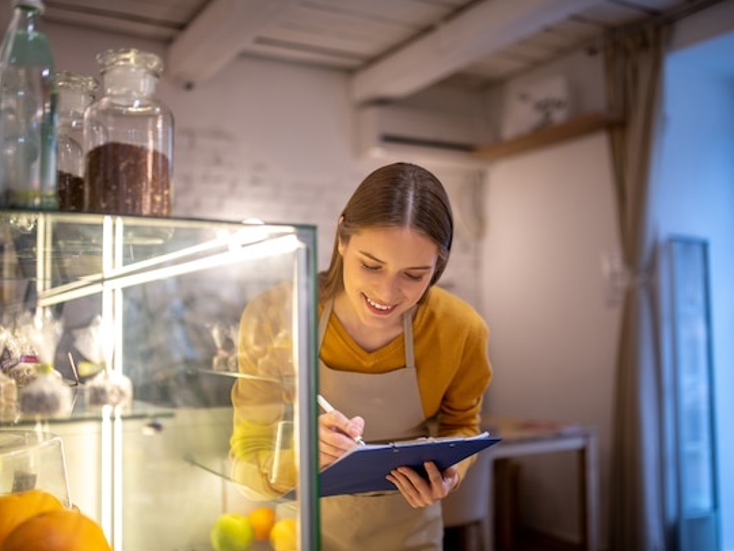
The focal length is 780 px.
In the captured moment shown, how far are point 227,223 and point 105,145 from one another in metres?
0.25

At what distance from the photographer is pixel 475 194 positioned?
17.1 feet

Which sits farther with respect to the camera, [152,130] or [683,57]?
[683,57]

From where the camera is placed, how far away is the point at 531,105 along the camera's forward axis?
4687 millimetres

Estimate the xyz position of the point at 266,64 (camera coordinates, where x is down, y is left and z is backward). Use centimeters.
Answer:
(-124, 59, -462)

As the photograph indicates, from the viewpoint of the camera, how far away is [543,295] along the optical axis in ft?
15.6

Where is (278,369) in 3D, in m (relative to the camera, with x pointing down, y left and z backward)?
(0.12, 0.11, -0.96)

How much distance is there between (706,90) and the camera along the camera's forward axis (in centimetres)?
417

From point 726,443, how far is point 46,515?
12.9 ft

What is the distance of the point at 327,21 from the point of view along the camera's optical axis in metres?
4.05

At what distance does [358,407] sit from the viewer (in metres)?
1.57

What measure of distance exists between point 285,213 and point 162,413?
3688 mm

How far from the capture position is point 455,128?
5102mm

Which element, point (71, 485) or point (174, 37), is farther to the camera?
point (174, 37)

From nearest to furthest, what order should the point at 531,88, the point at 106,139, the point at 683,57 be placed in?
the point at 106,139 < the point at 683,57 < the point at 531,88

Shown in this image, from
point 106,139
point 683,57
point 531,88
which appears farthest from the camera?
point 531,88

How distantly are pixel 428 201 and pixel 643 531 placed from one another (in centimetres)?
298

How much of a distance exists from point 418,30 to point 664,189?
154 cm

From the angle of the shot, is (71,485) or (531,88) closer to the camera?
(71,485)

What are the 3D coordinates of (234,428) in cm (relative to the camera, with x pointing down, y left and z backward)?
(20, 17, -101)

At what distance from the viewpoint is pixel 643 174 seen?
12.9 feet

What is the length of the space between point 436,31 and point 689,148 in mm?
1475

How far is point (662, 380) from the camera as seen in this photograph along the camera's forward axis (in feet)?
12.8
